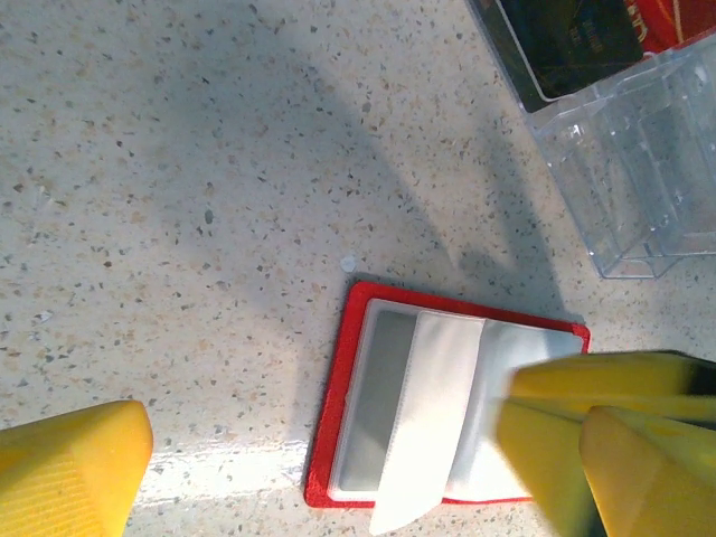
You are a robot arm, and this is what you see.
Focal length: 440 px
| the surface at (563,198) camera range | 0.245 m. |
| the surface at (604,373) vs the surface at (239,422) farther | The surface at (239,422). |
| distance from camera to the surface at (436,92) | 0.210 m. |
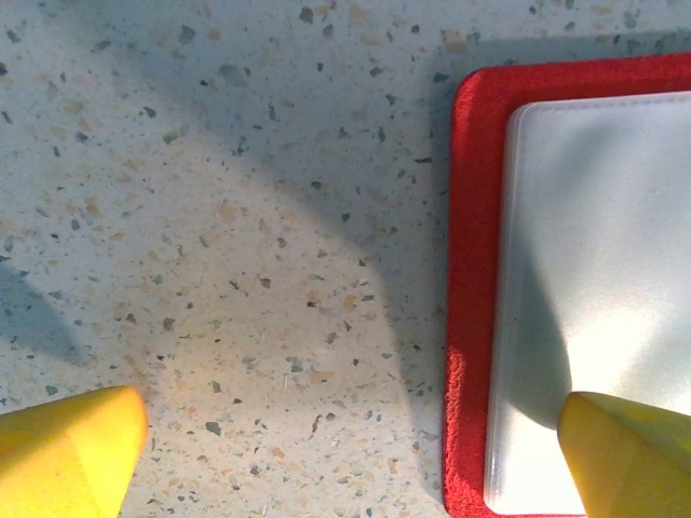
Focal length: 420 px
| the surface at (297,220) camera range | 0.085 m. |
| the surface at (582,152) vs the surface at (236,394) farther | The surface at (236,394). |
| distance from camera to the surface at (526,249) | 0.086 m. |
